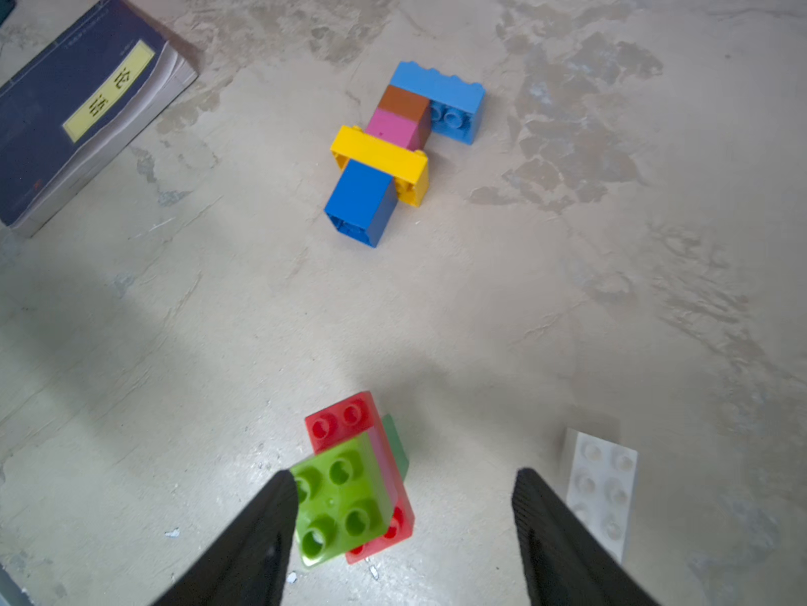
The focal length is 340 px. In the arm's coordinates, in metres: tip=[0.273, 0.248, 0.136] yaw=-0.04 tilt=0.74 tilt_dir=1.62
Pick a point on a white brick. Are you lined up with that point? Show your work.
White brick: pixel (602, 488)
Going straight down, the gripper lands at: (422, 443)
Offset right in the image ≈ 0.099 m
Offset up in the image ≈ -0.018 m
Image right, in the arm's axes = (cos(yaw), sin(yaw)) = (cos(-0.04), sin(-0.04)) = (0.999, -0.040)
Image up, in the arm's axes = (-sin(yaw), cos(yaw)) = (0.040, 0.999)
Move = offset right × image right + offset up × image up = 0.099 × (0.999, -0.040) + (-0.018) × (0.040, 0.999) = (0.098, -0.022) m
Target = tip + move = (0.273, 0.248) + (0.098, -0.022) = (0.371, 0.226) m
Distance to move = √(0.098² + (-0.022)²) = 0.100 m
Lined up (within 0.02 m)? 0.100 ≥ 0.02, so no
